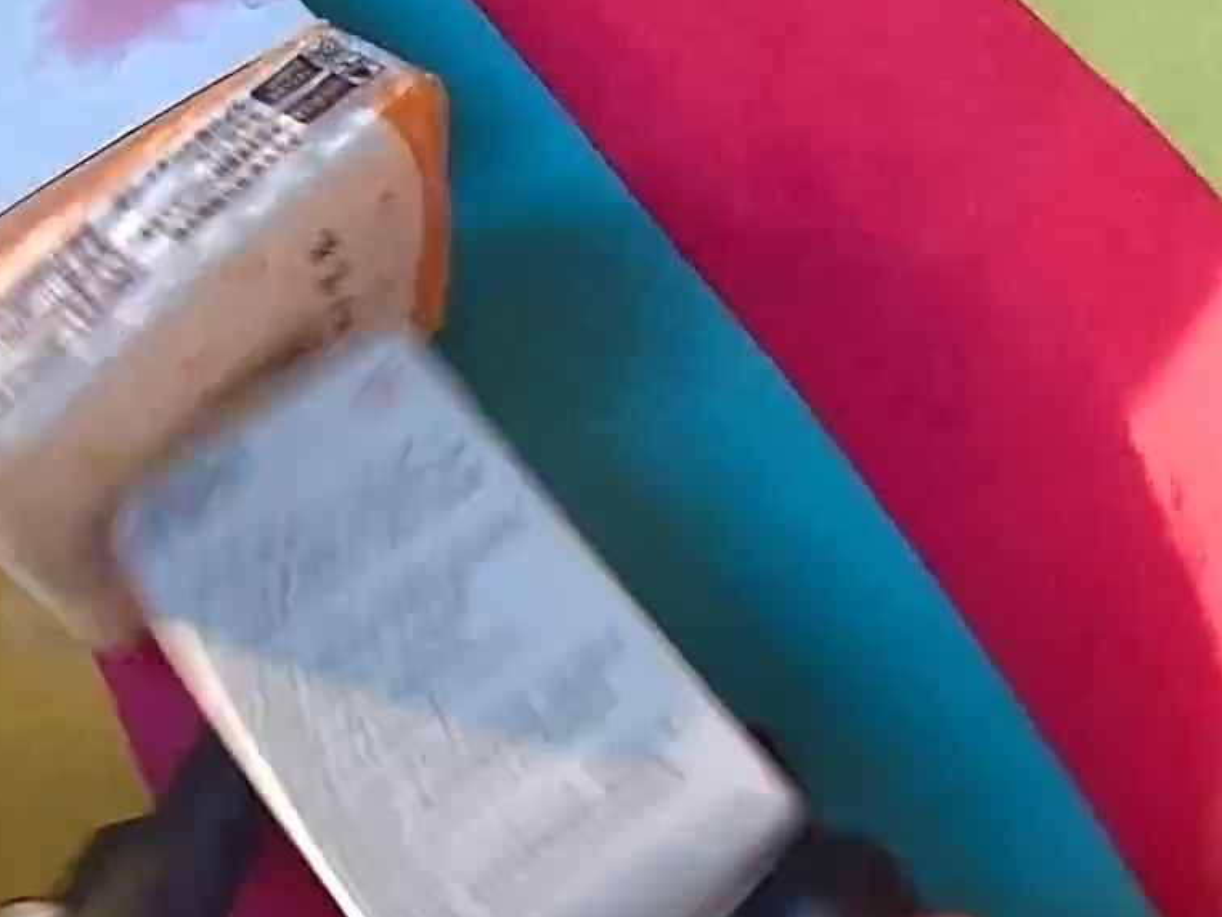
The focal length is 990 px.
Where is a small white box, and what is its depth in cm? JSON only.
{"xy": [508, 776], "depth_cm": 7.6}
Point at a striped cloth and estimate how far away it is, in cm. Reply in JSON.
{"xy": [1132, 312], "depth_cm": 10.2}
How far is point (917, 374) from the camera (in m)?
0.115
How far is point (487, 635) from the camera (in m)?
0.081
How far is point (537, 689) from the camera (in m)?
0.079
